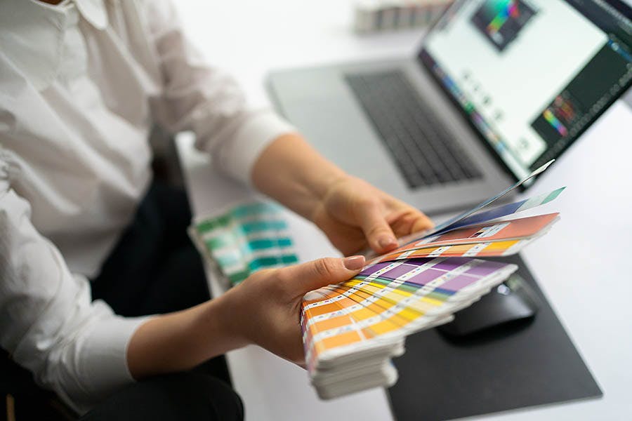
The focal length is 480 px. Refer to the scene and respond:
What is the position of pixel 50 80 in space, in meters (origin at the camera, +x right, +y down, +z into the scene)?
(-0.33, -0.16, 0.61)

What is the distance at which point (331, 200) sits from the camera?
706 millimetres

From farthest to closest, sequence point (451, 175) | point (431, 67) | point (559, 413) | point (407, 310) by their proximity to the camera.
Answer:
point (431, 67) > point (451, 175) > point (559, 413) > point (407, 310)

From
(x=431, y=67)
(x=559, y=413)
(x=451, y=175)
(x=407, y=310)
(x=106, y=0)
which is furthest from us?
(x=431, y=67)

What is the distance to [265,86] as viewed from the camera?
1018 mm

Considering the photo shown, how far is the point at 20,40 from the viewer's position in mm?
570

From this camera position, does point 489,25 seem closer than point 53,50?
No

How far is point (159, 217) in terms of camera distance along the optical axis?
1005mm

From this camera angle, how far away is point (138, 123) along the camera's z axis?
32.0 inches

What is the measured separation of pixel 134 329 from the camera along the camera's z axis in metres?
0.62

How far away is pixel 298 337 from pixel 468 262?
0.19m

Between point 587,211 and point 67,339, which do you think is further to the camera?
point 587,211

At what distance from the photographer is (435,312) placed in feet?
1.12

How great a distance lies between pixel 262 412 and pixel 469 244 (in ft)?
1.07

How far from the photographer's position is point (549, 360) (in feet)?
2.03

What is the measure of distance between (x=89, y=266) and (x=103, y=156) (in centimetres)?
18

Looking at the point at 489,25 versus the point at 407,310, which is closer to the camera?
the point at 407,310

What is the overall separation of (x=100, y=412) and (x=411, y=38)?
101 centimetres

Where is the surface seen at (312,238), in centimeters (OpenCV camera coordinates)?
(0, 4, 76)

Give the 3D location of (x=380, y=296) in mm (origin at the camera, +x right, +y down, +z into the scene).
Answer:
(55, 73, 410)

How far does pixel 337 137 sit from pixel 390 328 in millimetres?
592

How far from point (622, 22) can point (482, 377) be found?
0.52 meters

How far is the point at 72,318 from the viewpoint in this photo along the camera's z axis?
0.61 m
